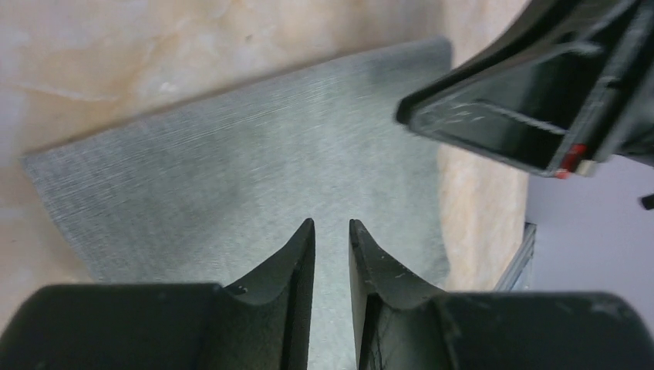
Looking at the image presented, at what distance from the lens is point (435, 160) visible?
1.037 ft

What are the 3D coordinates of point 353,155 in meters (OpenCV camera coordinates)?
(0.014, -0.020, 0.230)

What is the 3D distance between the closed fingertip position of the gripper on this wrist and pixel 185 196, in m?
0.069

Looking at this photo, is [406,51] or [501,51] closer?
[501,51]

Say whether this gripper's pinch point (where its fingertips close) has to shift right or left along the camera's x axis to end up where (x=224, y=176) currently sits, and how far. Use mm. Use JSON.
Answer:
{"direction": "left", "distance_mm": 53}

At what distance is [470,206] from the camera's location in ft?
1.333

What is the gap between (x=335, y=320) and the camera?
252 millimetres

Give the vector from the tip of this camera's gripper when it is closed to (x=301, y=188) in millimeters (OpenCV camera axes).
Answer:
(-18, -17, 52)

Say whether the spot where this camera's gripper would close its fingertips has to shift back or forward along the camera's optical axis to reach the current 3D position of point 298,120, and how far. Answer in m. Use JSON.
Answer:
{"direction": "forward", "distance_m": 0.040}

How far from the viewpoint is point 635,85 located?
15.7 centimetres

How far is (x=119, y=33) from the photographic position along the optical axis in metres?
0.121

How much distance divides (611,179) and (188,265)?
65.2 cm

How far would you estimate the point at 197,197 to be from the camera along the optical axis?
6.12 inches

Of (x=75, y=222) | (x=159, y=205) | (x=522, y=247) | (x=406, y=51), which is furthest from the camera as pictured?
(x=522, y=247)

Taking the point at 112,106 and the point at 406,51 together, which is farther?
the point at 406,51

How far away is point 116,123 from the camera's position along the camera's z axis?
0.127 m

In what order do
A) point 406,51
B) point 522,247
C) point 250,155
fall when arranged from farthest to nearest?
point 522,247 > point 406,51 > point 250,155

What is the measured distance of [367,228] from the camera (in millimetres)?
260

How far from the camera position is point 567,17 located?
0.529 ft

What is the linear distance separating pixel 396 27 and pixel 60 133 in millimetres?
207

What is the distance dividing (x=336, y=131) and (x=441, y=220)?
0.637 ft

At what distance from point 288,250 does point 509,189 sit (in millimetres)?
491

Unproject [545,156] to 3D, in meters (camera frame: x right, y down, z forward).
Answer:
(0.112, -0.015, 0.173)

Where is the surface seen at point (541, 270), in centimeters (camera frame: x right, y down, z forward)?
(45.5, 18.7, 72.0)

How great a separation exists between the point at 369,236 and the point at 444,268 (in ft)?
0.986

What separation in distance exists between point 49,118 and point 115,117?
0.019m
